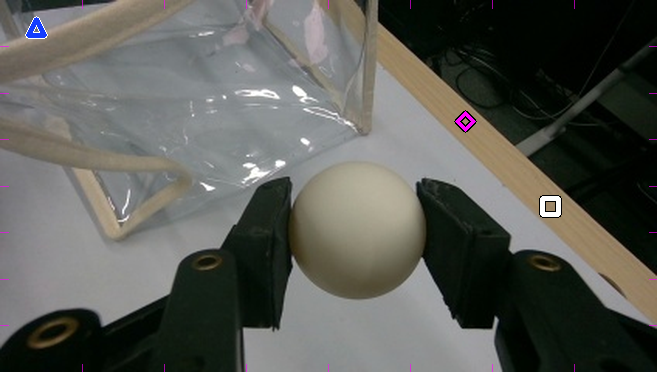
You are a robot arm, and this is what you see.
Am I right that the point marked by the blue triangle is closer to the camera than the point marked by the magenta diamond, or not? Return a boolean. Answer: true
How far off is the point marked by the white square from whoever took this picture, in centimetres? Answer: 38.4 cm
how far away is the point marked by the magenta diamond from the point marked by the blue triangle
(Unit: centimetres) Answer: 47.1 cm
